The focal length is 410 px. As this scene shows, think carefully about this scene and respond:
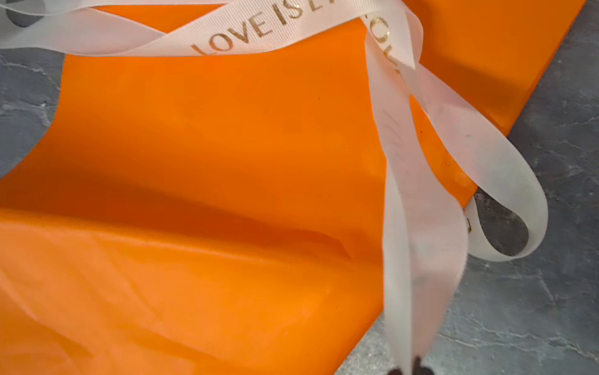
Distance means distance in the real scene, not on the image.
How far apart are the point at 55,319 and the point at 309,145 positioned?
11.2 centimetres

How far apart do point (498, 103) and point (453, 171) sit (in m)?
0.035

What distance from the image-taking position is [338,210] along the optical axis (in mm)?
184

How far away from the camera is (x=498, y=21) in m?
0.163

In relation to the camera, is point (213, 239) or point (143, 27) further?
point (143, 27)

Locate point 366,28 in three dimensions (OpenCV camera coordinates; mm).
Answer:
(30, -67, 181)

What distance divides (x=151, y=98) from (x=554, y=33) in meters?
0.183

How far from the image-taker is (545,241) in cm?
18.1

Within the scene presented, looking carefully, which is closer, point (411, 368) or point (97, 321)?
point (411, 368)

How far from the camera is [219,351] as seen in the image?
7.26 inches

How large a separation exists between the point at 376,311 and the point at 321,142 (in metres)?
0.073

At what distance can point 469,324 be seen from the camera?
193 millimetres

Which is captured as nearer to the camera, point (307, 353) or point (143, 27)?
point (307, 353)

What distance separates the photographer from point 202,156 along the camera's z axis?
0.203 metres

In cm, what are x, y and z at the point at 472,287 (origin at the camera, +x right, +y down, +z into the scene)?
(8.5, 4.6, 19.3)

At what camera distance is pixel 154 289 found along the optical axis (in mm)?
183

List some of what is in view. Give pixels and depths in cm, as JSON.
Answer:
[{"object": "orange paper cone", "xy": [258, 195], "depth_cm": 19.4}]

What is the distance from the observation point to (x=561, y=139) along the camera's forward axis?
7.03 inches
